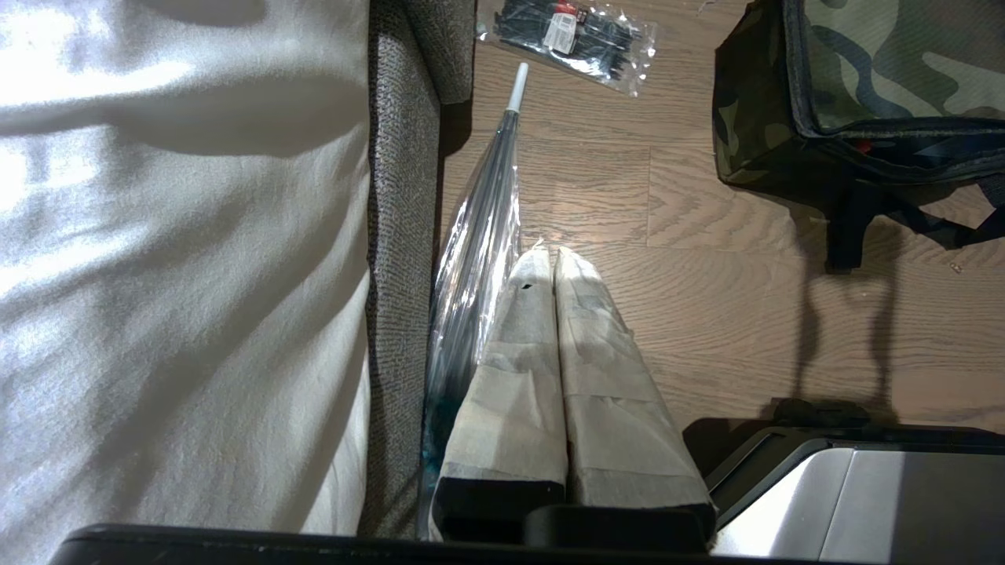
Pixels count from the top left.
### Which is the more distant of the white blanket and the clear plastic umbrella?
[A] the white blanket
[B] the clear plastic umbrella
B

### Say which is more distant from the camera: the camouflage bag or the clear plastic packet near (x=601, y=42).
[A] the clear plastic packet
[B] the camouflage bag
A

